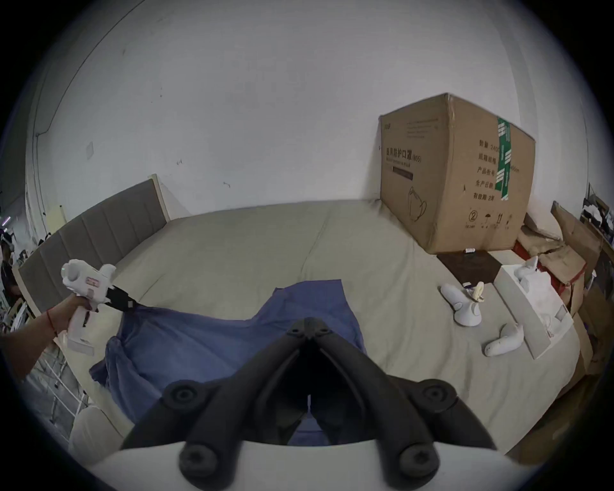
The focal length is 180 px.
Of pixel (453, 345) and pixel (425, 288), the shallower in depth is pixel (453, 345).
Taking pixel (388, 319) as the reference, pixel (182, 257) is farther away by 11.3 inches.
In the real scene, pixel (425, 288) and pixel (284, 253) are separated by 16.6 inches, point to point.
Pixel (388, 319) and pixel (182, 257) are 28.7 inches apart.
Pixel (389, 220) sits 29.0 inches from the camera.
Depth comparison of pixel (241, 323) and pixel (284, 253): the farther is pixel (284, 253).
